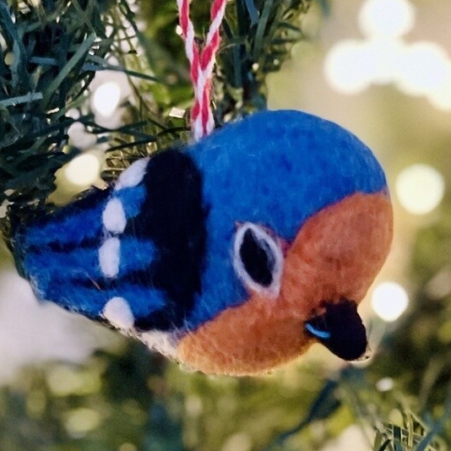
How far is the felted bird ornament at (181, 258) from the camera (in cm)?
24.7
